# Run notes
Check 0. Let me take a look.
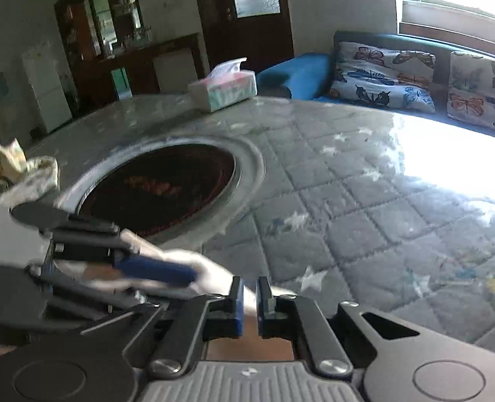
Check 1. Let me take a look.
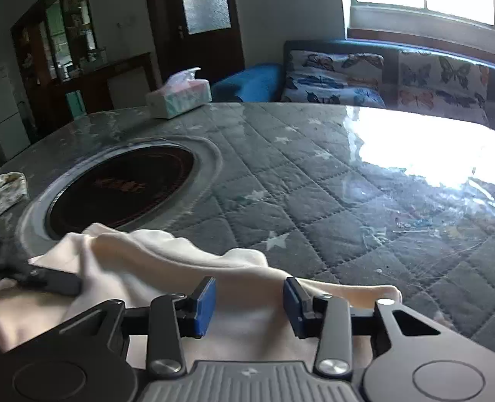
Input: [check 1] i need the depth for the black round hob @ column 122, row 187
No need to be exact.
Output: 360 mm
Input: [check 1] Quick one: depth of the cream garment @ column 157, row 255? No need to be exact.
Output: 178 mm
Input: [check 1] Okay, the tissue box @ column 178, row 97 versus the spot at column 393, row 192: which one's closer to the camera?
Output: the spot at column 393, row 192
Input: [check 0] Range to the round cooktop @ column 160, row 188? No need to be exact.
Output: 358 mm
